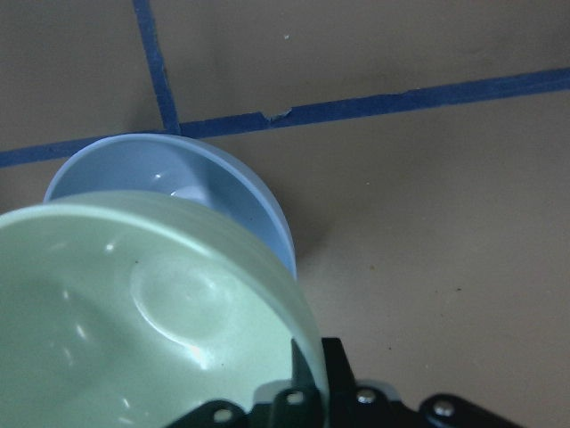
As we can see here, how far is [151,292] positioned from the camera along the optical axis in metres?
0.171

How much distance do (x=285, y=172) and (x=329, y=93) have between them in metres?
0.049

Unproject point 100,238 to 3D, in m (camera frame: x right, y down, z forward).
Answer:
(-0.068, 0.009, 0.150)

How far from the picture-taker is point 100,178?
21.2 centimetres

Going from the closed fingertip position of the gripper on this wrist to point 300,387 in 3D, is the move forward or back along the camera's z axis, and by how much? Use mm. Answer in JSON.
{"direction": "back", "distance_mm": 41}

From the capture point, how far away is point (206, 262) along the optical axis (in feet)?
0.528

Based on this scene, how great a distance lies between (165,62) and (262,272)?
14.8cm

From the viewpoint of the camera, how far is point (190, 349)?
0.590 feet

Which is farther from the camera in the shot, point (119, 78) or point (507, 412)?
point (507, 412)

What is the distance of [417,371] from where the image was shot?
263 mm

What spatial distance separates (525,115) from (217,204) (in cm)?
16.3

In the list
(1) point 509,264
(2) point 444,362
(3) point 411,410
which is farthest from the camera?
(2) point 444,362

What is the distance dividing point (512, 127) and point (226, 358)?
17.1 centimetres

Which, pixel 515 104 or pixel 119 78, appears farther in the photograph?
pixel 119 78

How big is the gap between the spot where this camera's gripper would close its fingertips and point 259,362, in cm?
2.4

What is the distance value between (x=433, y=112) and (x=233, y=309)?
0.442 feet

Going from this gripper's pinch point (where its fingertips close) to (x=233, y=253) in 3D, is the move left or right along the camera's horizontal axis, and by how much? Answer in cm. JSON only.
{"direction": "left", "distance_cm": 2.8}

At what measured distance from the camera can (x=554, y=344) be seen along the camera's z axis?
9.31 inches

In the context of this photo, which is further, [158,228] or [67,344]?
[67,344]

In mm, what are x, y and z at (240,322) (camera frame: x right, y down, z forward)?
(-19, 44, 169)

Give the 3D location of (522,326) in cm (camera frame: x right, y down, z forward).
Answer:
(13.5, 6.5, 23.7)

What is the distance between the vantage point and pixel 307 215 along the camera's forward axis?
239mm

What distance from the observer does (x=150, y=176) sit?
8.82 inches

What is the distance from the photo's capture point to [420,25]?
0.193m

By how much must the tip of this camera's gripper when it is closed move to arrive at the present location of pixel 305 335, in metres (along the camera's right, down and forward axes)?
(-0.006, -0.020, -0.030)

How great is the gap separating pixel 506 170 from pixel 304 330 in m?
0.143

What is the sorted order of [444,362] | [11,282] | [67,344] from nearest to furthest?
[11,282] → [67,344] → [444,362]
